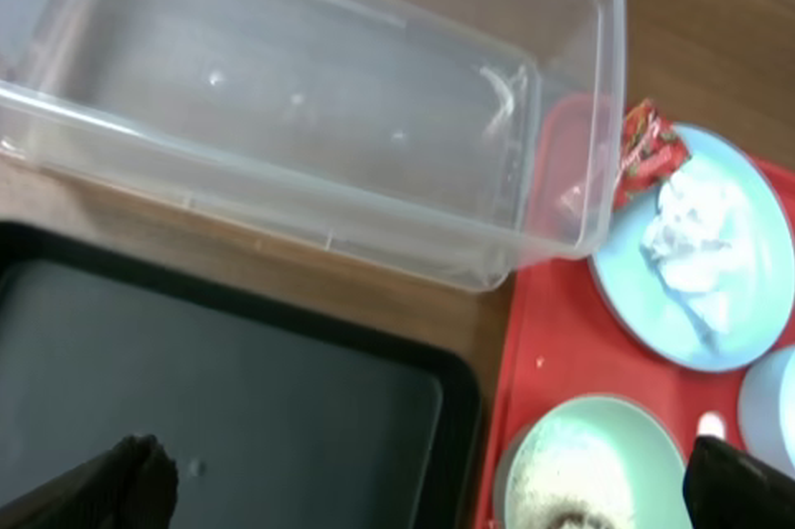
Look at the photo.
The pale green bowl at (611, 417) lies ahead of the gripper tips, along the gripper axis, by 0.191 m.
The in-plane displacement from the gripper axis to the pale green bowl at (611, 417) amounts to 0.114 m right and 0.156 m down.
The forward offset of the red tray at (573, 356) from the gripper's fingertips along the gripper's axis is 0.229 m.
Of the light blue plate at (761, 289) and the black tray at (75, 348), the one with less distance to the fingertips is the black tray.
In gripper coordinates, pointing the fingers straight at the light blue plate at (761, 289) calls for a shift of 0.254 m right and 0.118 m down.
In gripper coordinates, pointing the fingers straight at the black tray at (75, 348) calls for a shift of 0.184 m left and 0.084 m down.
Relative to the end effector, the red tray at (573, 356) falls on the right.
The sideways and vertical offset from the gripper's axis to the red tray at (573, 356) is 0.096 m right and 0.136 m down.
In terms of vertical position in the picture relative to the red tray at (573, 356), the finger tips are further down.
